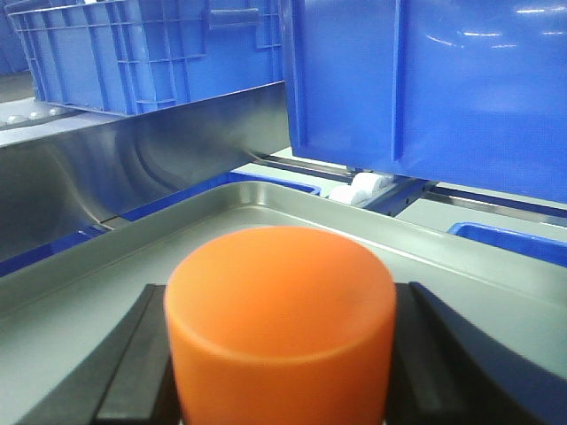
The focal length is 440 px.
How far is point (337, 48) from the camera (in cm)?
39.1
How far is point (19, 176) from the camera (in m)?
0.341
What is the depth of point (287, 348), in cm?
7.0
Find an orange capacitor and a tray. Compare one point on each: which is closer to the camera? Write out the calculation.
Orange capacitor: pixel (280, 313), depth ~ 7.6 cm
Tray: pixel (64, 301), depth ~ 24.3 cm
Compare the depths: 7.6 < 24.3
Closer to the camera: orange capacitor
